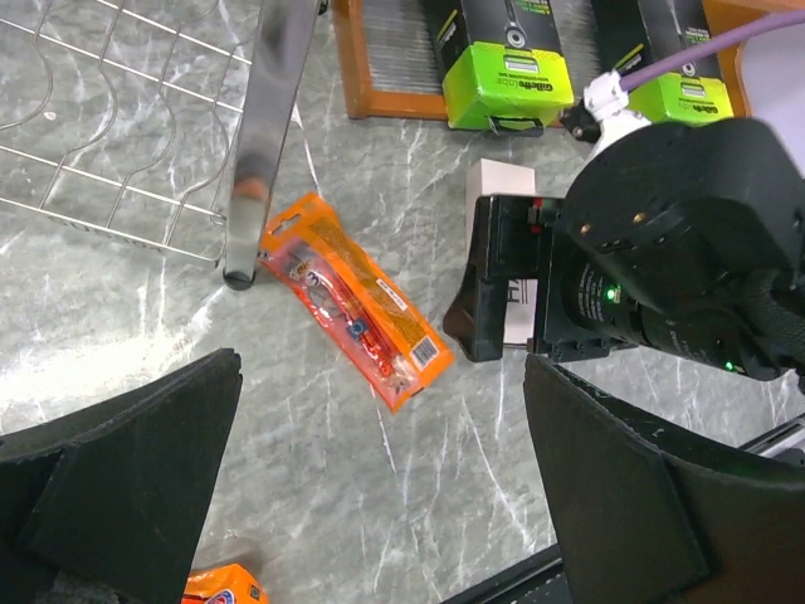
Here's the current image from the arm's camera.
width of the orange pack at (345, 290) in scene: 0.07 m
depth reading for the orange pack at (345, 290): 0.38 m
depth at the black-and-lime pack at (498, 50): 0.41 m
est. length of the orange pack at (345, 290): 0.18 m
